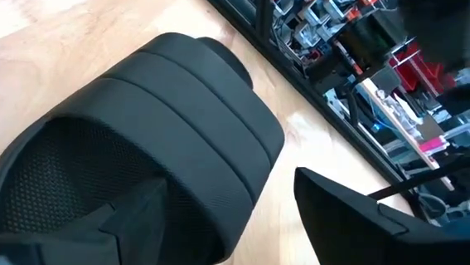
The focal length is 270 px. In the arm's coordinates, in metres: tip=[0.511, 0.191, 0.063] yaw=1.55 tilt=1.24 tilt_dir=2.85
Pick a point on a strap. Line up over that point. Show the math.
Strap: pixel (210, 152)
Where the gripper would land: (224, 182)
Error right in the picture ≈ -0.009 m
Error up in the picture ≈ 0.010 m
Picture right, in the arm's axes = (cos(yaw), sin(yaw)) = (cos(1.55), sin(1.55)) = (0.021, 1.000)
Picture up, in the arm's axes = (-sin(yaw), cos(yaw)) = (-1.000, 0.021)
Move = error right * picture right + error up * picture up = -0.009 * (0.021, 1.000) + 0.010 * (-1.000, 0.021) = (-0.010, -0.009) m
New position = tip + move = (0.511, 0.191) + (-0.010, -0.009) = (0.501, 0.182) m
Distance to move = sqrt((-0.010)^2 + (-0.009)^2) = 0.013 m
Lined up before moving (within 0.02 m)? 0.013 < 0.02, so yes
